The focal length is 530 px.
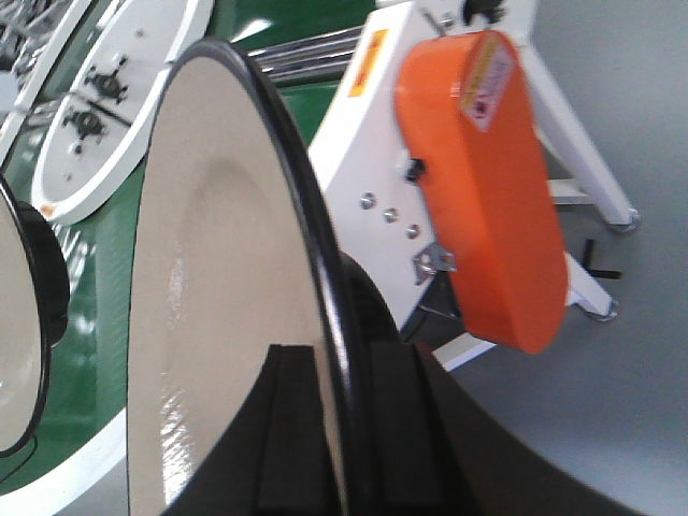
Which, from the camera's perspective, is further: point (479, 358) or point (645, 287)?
point (479, 358)

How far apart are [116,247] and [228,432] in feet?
2.964

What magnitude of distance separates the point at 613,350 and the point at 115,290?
37.64 inches

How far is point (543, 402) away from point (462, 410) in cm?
117.7

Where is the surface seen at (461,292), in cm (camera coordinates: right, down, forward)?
(15.1, 6.8, 67.7)

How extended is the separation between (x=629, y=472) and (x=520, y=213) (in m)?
0.685

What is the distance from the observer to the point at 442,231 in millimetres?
628

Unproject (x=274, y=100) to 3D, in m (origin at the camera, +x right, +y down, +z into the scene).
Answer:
(-0.014, -0.029, 0.110)

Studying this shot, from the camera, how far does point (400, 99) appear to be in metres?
0.566

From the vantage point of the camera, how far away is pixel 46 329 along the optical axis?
0.315m

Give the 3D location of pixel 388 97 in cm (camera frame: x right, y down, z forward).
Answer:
(4.9, -15.2, 57.0)

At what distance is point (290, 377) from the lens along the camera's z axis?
97mm

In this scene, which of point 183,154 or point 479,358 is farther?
point 479,358

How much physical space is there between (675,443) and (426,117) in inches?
32.71

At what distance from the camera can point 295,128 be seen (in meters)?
0.111

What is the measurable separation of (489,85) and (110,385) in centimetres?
62.0

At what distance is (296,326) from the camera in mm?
150

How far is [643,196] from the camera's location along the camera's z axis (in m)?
1.179

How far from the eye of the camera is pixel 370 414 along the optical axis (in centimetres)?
8.9

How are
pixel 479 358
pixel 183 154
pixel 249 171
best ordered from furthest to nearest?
pixel 479 358 → pixel 183 154 → pixel 249 171

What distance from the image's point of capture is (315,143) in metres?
0.585

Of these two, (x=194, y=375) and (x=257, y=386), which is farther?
(x=194, y=375)

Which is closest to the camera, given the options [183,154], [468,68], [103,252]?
[183,154]
